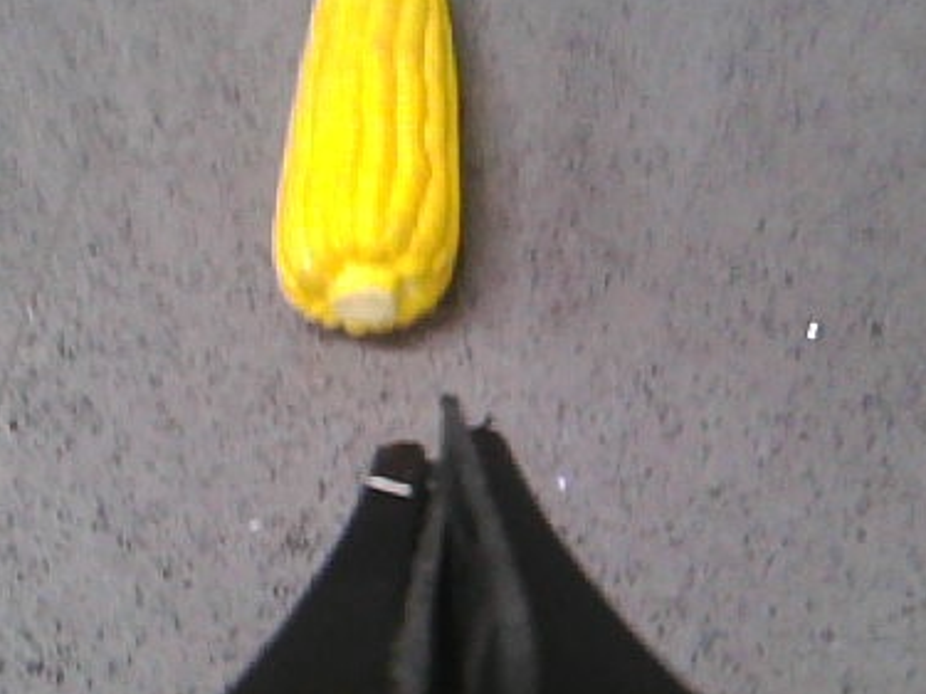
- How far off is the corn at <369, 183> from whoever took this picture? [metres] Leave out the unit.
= 0.318
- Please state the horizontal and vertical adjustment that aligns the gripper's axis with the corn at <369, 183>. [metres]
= left 0.019, down 0.037
